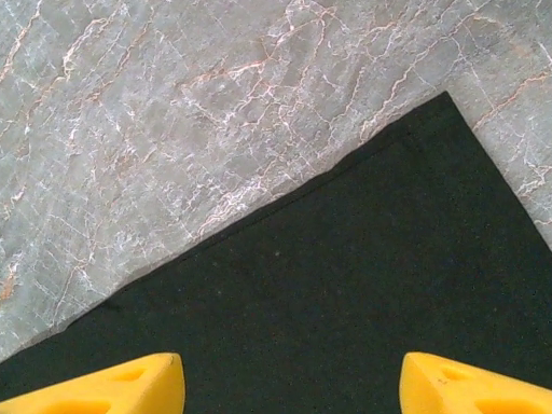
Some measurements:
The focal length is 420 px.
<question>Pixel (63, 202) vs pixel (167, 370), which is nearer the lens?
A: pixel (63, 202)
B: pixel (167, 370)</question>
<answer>B</answer>
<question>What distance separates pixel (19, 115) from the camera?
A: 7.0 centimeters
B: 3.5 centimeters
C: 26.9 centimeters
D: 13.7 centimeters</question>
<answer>C</answer>
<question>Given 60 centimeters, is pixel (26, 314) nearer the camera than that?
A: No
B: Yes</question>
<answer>B</answer>
